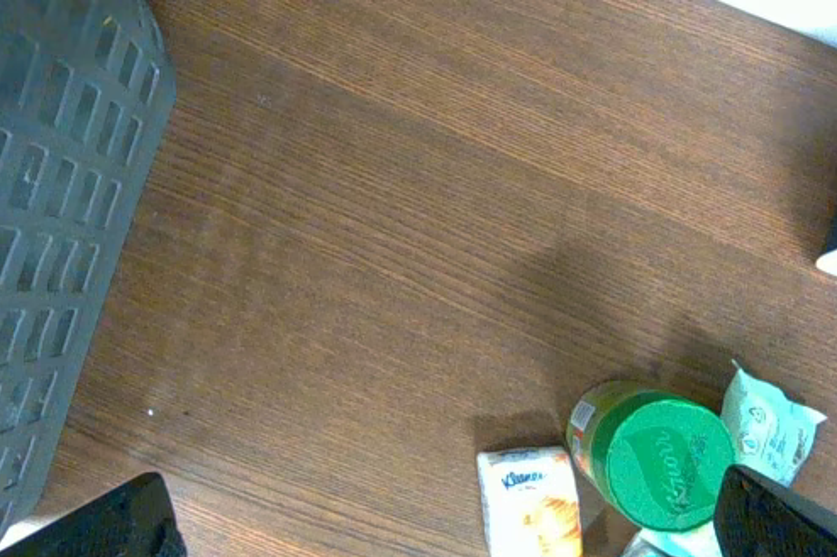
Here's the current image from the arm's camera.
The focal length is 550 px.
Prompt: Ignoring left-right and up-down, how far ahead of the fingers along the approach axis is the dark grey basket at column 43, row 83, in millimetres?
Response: 173 mm

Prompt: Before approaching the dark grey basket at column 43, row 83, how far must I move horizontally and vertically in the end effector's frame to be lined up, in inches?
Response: 6.6 in left, 2.2 in up

